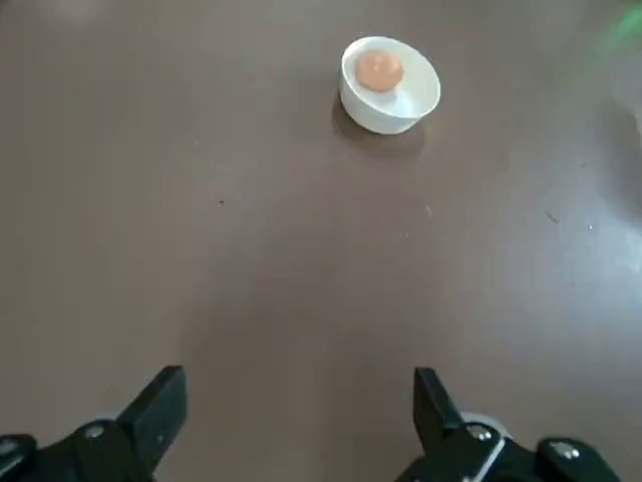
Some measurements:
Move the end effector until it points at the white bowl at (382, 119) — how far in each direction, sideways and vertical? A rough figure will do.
Right 7 centimetres, then up 15 centimetres.
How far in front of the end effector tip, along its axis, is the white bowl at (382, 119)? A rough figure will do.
29 centimetres.
